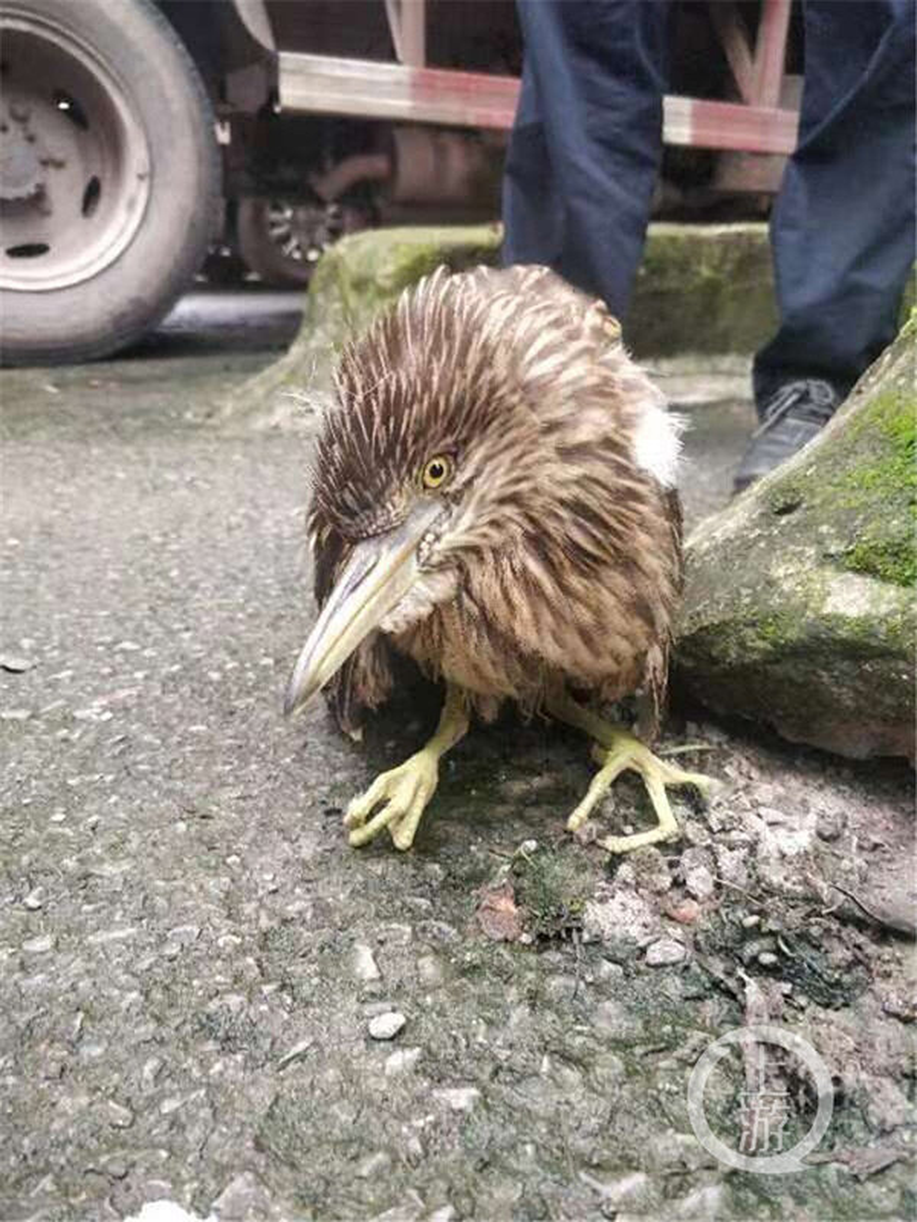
Work out how far the black shoe near x=786, y=426 is from the camera's viewpoint. I need it in feet. Number only.
Answer: 6.7
